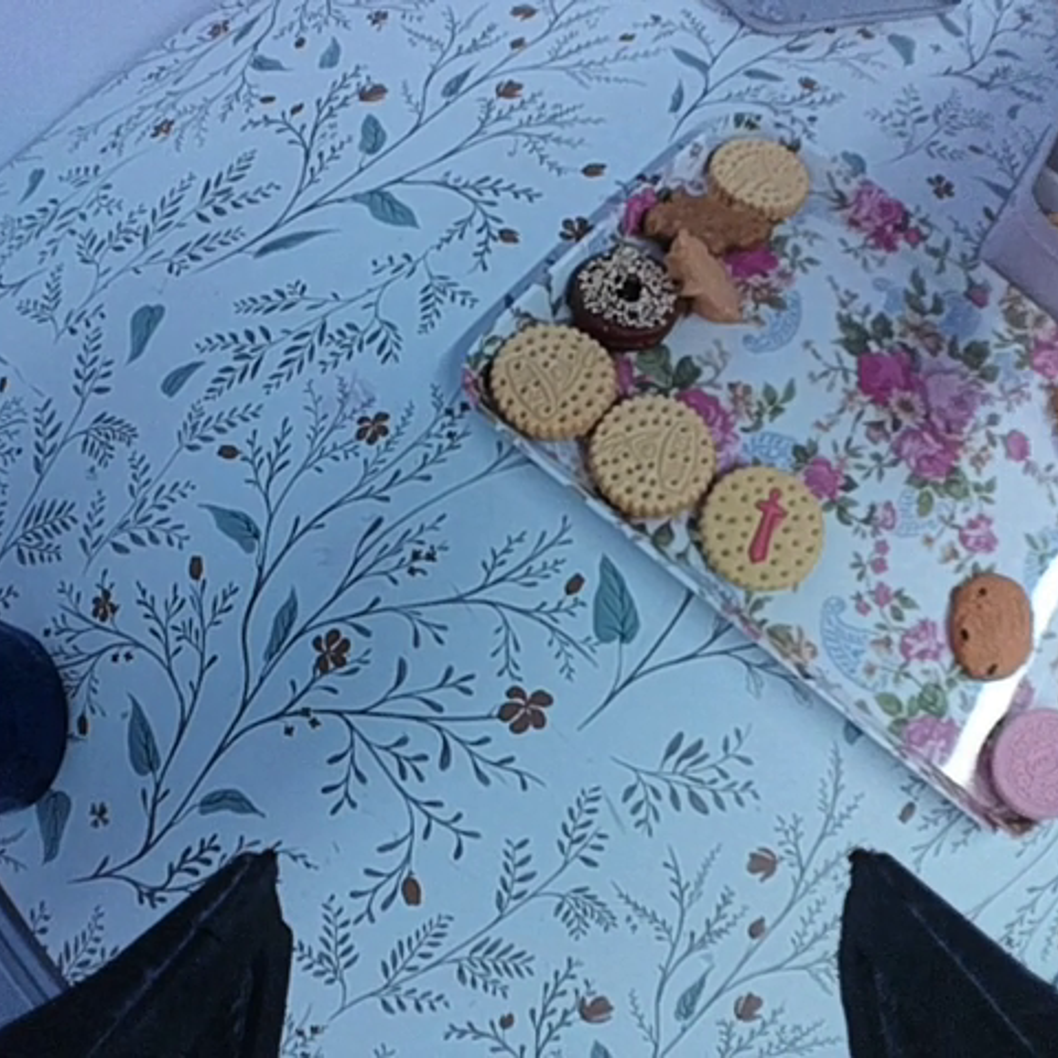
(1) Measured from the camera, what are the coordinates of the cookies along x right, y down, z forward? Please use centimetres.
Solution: [3.4, -2.4, 27.8]
